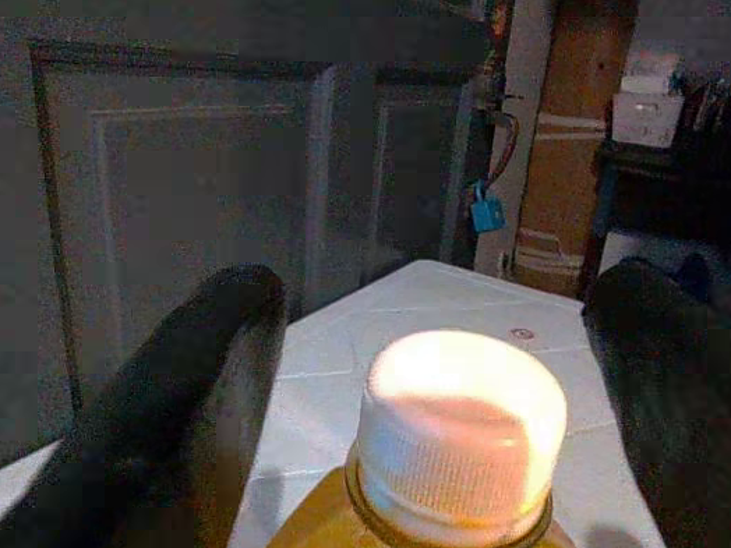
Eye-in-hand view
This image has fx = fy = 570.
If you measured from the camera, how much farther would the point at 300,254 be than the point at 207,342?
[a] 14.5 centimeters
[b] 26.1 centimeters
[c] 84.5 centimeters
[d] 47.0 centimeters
d
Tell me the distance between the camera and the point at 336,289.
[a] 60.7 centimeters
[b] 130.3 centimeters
a
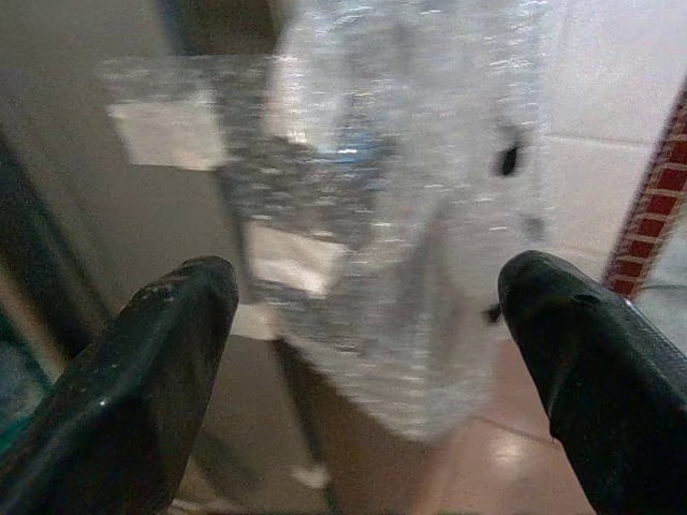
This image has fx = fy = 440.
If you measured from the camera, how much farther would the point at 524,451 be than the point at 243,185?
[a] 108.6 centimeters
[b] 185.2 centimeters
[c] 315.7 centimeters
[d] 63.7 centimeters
d
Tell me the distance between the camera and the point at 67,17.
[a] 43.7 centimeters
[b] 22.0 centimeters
b
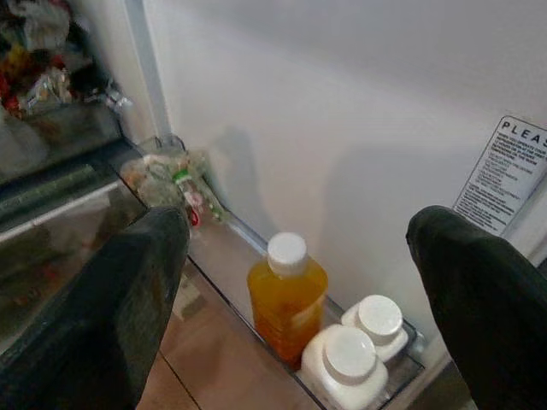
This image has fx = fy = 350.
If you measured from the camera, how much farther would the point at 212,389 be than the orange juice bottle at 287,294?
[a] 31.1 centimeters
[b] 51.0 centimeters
b
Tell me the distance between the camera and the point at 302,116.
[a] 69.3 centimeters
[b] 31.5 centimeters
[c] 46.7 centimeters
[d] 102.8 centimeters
b
